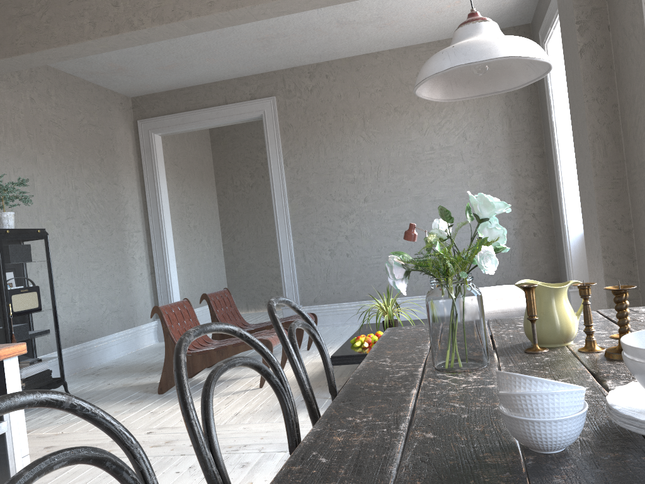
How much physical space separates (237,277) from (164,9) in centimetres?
617

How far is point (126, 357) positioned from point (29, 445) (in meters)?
3.01

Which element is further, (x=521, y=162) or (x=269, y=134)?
(x=269, y=134)

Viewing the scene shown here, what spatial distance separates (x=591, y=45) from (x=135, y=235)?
19.0 ft

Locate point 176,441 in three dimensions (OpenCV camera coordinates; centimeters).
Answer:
(-100, 117, 328)

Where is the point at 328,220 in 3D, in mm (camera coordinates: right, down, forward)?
(-227, -264, 6983)

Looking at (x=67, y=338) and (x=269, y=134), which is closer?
(x=67, y=338)

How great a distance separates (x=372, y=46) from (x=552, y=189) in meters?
2.66

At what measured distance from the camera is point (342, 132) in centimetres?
692

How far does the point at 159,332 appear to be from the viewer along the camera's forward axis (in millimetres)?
7440

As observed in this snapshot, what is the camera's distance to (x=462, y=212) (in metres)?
6.65

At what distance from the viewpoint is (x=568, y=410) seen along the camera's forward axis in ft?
2.48

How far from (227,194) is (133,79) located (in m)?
3.24

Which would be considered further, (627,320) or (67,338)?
(67,338)

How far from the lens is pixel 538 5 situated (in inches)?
228

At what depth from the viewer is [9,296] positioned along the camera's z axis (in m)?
4.38

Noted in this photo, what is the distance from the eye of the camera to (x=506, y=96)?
651 cm

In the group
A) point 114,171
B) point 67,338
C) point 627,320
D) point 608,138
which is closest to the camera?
point 627,320

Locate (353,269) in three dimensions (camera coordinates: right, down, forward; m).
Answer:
(0.09, 0.34, 6.93)

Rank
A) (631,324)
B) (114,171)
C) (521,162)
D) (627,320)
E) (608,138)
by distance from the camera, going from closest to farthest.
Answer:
1. (627,320)
2. (631,324)
3. (608,138)
4. (521,162)
5. (114,171)

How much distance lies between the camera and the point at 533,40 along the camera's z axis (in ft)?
20.9

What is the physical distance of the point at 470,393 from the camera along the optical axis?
1.11 metres

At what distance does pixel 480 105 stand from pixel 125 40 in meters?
4.00
